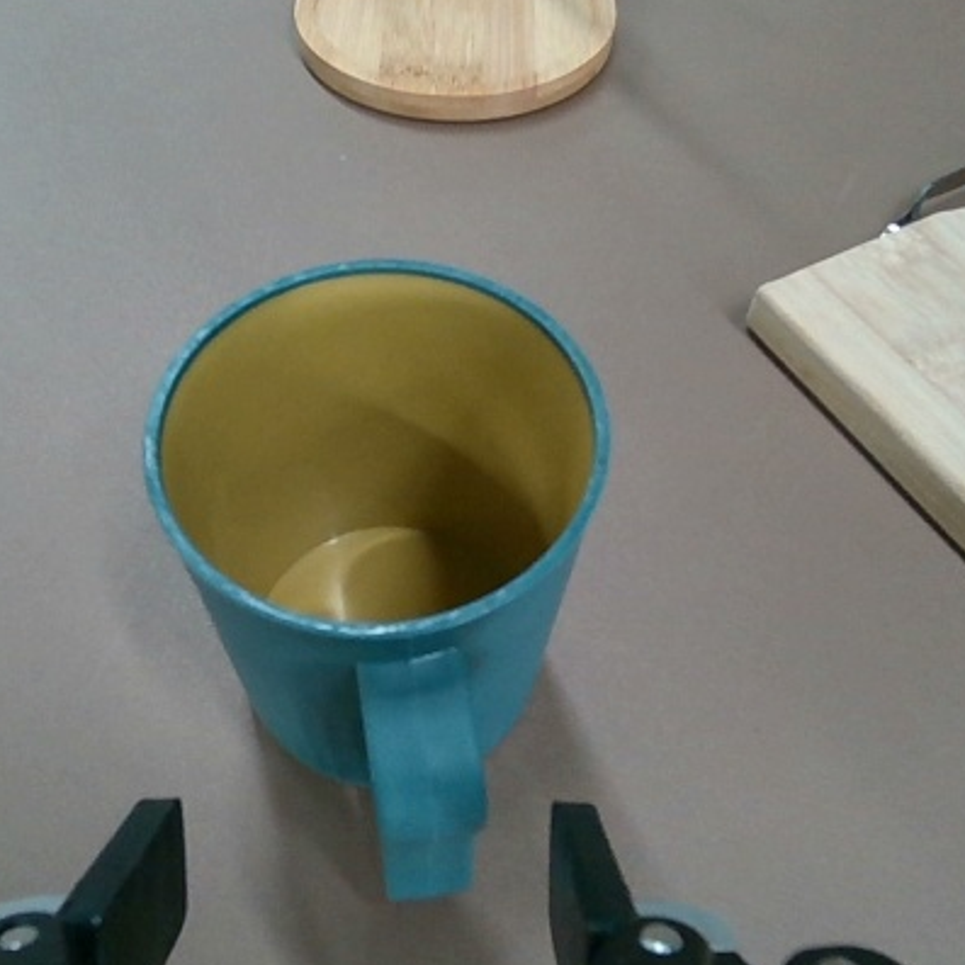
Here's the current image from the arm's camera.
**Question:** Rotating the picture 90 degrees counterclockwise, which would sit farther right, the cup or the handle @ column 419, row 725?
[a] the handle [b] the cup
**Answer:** a

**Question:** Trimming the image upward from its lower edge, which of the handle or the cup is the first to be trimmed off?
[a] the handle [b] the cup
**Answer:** a

